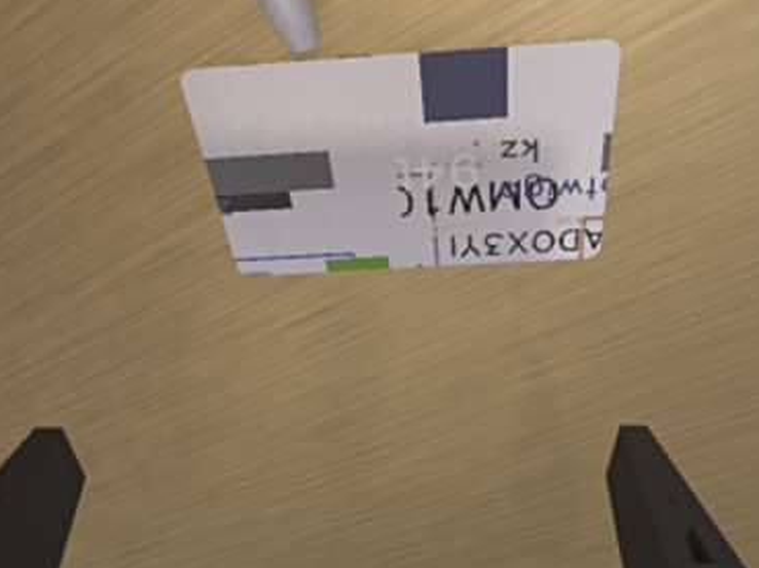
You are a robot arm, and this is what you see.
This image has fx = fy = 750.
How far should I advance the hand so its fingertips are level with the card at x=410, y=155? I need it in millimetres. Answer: 63 millimetres
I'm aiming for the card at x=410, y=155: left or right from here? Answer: right
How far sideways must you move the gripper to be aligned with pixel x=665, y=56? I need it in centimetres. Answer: right 6.0 centimetres
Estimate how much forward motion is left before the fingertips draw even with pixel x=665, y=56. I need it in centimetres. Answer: 6.3 centimetres
